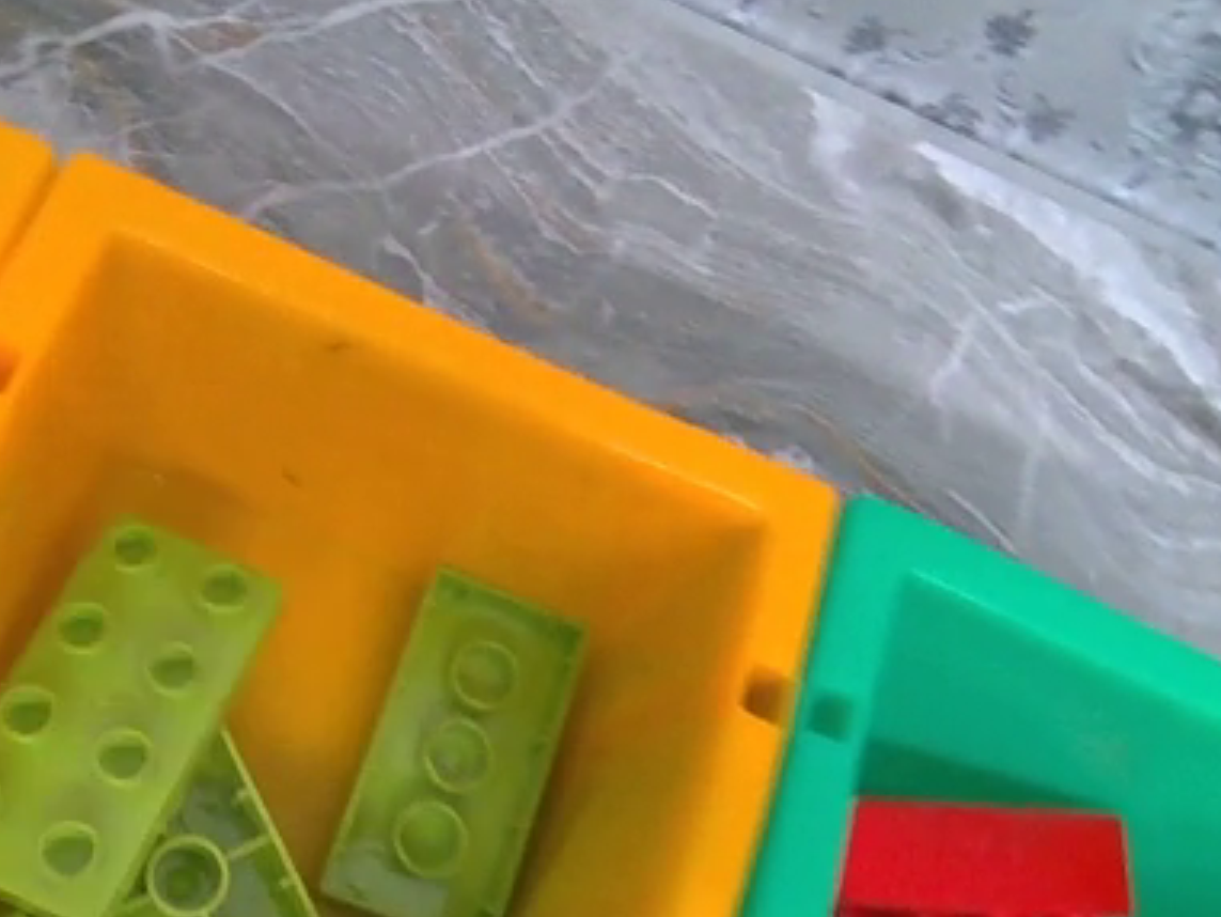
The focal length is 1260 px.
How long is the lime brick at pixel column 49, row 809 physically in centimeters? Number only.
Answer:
6.4
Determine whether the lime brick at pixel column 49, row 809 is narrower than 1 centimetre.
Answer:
no
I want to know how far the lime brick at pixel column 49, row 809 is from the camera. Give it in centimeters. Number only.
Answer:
18.7
